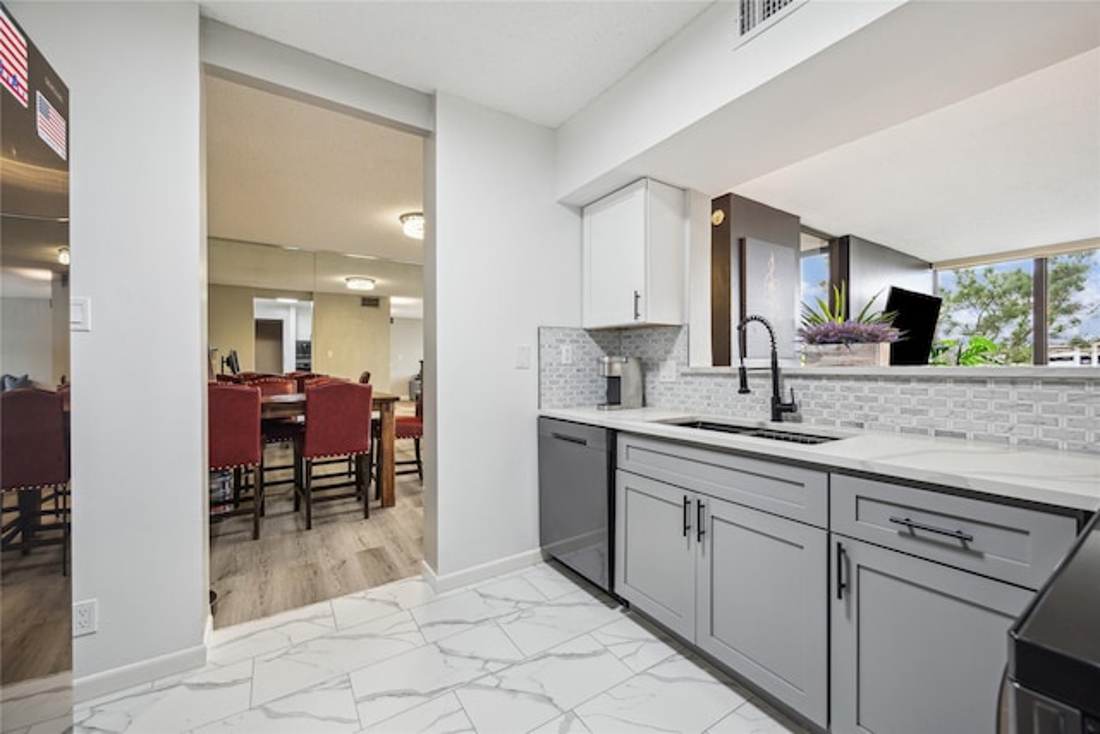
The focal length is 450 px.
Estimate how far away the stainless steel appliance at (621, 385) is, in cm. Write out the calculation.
Edges: (622, 356), (622, 408)
True size ~ 29.2 cm
Apparent size = 408 - 356 = 52 px
Distance from the camera = focal length * true size / apparent size = 450 * 29.2 / 52 = 252.7 cm
